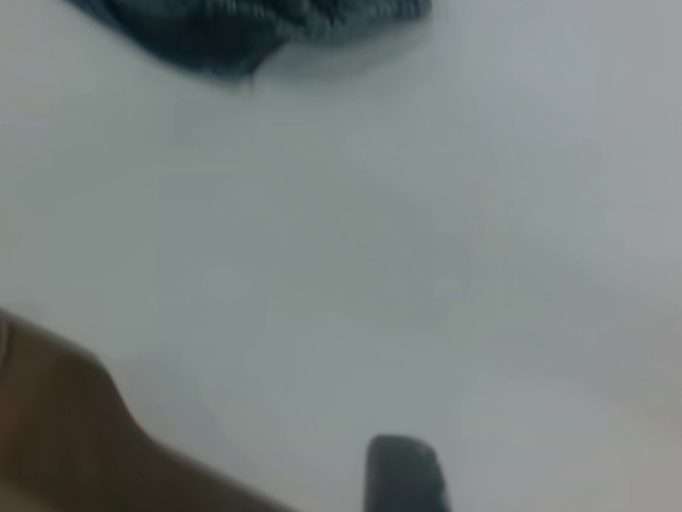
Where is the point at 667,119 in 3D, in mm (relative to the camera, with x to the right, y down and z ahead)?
(168, -71, 551)

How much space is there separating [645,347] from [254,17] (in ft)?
0.816

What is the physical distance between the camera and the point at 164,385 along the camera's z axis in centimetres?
50.8

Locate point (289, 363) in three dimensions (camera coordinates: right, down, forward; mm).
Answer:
(-25, 53, 506)

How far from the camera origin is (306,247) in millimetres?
532

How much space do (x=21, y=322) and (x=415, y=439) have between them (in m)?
0.217

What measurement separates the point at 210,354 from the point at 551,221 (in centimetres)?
18.3

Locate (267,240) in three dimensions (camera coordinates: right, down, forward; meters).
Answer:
(-0.038, -0.008, 0.535)

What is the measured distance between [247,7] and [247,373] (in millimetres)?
183

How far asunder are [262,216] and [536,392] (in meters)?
0.163

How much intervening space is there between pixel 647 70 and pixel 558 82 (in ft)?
0.151

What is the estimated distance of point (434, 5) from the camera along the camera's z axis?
590mm

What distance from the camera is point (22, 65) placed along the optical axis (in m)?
0.597

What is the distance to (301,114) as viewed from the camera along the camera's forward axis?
0.566m

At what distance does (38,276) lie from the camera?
539 millimetres

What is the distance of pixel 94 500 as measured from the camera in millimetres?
1363

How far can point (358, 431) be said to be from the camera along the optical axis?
0.491 meters

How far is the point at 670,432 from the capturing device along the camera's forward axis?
19.01 inches
